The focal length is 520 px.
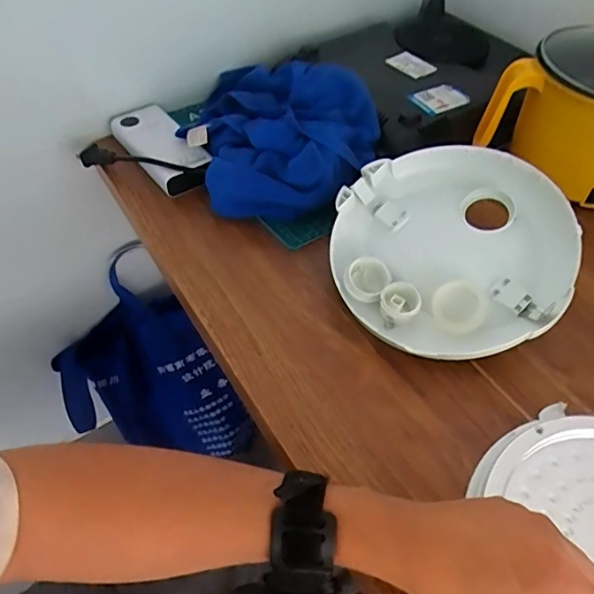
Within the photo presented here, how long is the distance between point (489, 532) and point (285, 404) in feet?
0.567

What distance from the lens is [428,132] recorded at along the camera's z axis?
579 mm

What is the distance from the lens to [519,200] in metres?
0.472

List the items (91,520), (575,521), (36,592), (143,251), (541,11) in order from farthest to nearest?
(541,11) > (143,251) > (36,592) > (575,521) > (91,520)

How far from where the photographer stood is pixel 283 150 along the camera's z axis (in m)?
0.530

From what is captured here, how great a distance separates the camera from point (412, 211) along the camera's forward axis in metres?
0.501

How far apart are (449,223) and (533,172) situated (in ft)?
0.275

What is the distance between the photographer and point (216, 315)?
18.49 inches

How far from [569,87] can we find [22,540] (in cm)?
59.9

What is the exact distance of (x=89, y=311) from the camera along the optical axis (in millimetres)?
876

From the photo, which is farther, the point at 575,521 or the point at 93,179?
the point at 93,179

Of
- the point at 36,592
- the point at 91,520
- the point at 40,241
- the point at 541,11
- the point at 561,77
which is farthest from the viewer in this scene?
the point at 541,11

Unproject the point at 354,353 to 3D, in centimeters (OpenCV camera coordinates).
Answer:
(4.9, 4.8, 44.3)

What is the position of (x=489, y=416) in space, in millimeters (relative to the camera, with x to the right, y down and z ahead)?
(150, 94, 407)

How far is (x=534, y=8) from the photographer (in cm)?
102.7

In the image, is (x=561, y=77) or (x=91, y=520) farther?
(x=561, y=77)

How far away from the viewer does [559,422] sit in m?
0.383

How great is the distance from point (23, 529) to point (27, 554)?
14mm

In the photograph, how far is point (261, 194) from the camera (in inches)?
21.22

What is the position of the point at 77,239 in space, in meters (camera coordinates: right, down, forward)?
(-0.317, -0.083, 0.749)

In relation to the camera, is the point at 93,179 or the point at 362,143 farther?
the point at 93,179

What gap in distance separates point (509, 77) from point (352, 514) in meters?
0.482

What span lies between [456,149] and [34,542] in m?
0.456
